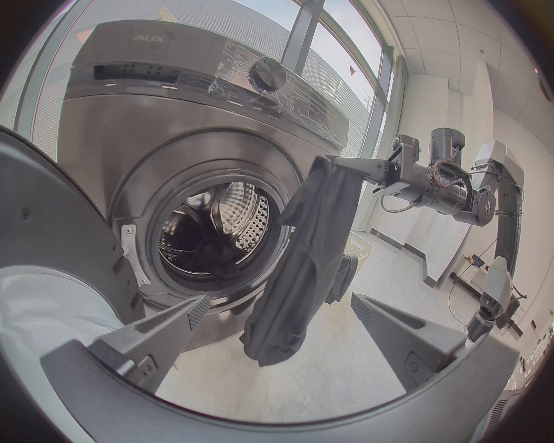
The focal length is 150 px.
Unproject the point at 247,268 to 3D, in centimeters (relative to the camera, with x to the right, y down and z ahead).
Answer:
(-8.8, 14.1, 43.3)

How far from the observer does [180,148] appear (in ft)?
0.581

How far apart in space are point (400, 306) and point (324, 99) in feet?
4.489

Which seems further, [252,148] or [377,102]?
[377,102]

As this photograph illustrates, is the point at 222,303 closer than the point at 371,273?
Yes

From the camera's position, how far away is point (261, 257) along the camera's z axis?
0.439 metres

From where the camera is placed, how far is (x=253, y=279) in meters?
0.420

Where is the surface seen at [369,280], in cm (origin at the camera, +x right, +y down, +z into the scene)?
(77.7, 49.5, 108.1)

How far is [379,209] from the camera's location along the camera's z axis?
1.949m

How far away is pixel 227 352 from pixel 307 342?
1.142 ft

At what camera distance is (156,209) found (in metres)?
0.194

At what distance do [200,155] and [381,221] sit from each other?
96.58 inches

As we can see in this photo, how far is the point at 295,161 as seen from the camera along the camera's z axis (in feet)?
1.024

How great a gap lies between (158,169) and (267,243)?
0.332m

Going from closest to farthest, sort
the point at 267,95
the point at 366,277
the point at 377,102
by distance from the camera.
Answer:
the point at 267,95
the point at 366,277
the point at 377,102

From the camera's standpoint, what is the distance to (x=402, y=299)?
36.11 inches

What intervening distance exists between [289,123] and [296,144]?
0.158 ft

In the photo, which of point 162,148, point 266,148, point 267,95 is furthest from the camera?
point 266,148

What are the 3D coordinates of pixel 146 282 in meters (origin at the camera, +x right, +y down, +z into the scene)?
(-0.253, 0.119, 0.223)

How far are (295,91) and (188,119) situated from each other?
0.653 feet

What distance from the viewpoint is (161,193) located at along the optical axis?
190 mm

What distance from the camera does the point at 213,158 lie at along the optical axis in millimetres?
216
